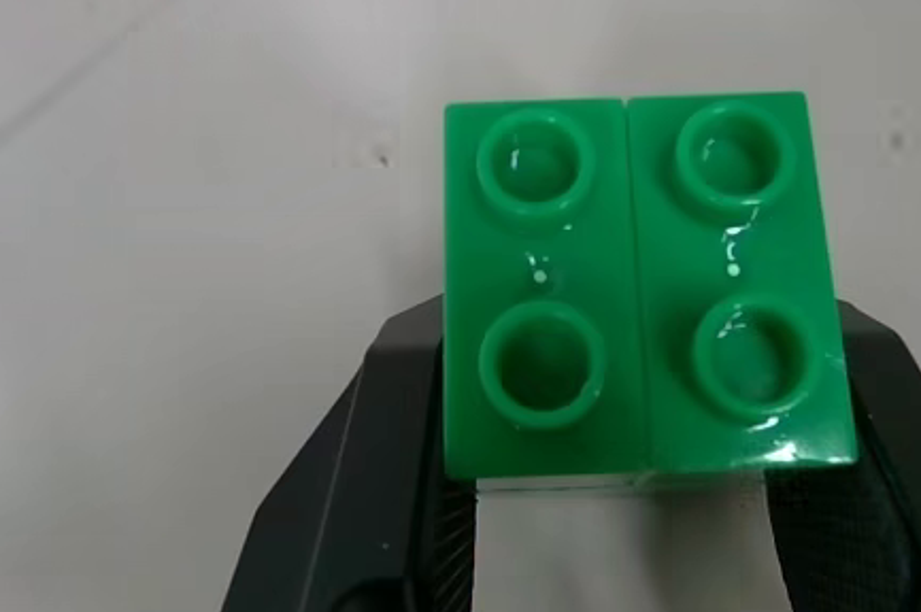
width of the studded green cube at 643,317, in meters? 0.033 meters
